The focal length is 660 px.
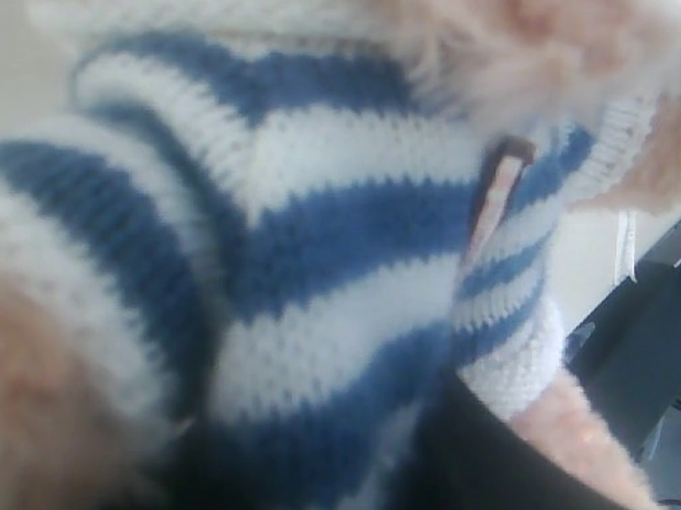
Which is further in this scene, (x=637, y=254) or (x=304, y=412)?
(x=637, y=254)

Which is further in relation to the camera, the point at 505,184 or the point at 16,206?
the point at 505,184

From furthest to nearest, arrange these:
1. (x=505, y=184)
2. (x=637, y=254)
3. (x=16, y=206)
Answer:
(x=637, y=254) → (x=505, y=184) → (x=16, y=206)

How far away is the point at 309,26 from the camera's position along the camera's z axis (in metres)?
0.080

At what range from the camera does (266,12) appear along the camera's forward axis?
79mm

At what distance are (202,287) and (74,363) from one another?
0.016m

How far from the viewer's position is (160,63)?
0.259 feet

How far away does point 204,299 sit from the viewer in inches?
3.05

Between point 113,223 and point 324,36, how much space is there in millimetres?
34

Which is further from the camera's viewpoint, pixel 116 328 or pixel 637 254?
pixel 637 254

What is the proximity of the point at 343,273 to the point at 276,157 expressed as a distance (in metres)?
0.016

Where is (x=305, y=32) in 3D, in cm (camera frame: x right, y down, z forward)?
(-0.4, -2.7, 8.0)

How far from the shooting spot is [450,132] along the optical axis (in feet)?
0.293

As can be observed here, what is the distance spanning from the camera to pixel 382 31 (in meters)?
0.082

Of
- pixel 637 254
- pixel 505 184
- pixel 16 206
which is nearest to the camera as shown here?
pixel 16 206

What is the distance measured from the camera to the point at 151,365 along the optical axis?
0.074 m

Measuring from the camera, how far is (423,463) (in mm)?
74

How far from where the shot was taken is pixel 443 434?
0.258ft

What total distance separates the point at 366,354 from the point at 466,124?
35mm

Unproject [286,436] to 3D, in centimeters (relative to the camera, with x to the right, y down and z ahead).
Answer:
(-0.6, 2.0, 7.6)

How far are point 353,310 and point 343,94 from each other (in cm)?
2.6

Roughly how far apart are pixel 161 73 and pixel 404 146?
32 millimetres

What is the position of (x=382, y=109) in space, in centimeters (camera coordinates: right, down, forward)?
(0.5, -1.9, 8.3)
